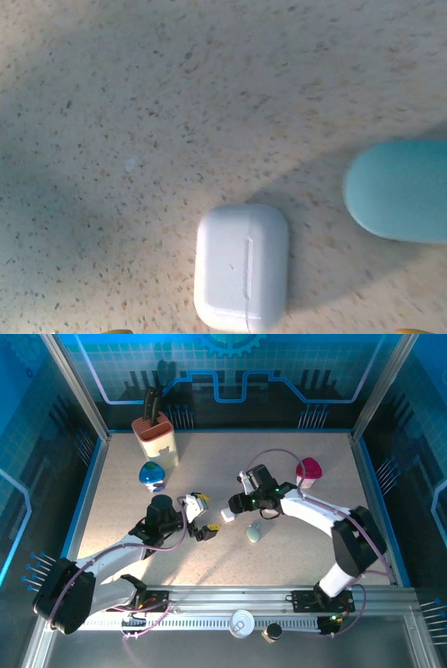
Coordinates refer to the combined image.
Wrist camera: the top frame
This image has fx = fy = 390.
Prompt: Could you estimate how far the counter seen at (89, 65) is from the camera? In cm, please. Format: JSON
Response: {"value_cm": 24.2}

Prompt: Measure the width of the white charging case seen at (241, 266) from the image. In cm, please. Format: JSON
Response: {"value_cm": 4.3}

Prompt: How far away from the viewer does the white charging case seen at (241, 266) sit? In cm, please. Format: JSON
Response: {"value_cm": 17.2}

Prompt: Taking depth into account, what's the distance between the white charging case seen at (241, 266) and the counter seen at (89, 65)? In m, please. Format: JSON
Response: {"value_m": 0.168}

